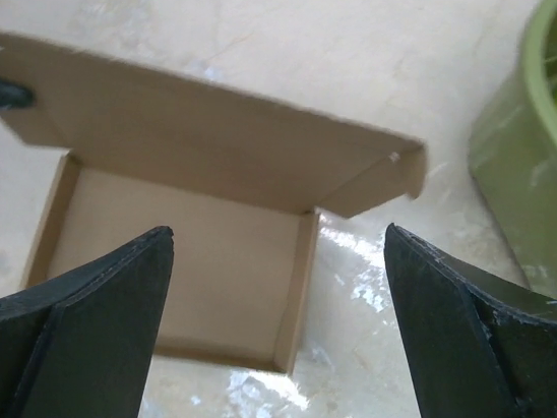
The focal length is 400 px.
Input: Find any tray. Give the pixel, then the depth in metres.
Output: column 191, row 261, 0.34 meters
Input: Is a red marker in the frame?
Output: No.
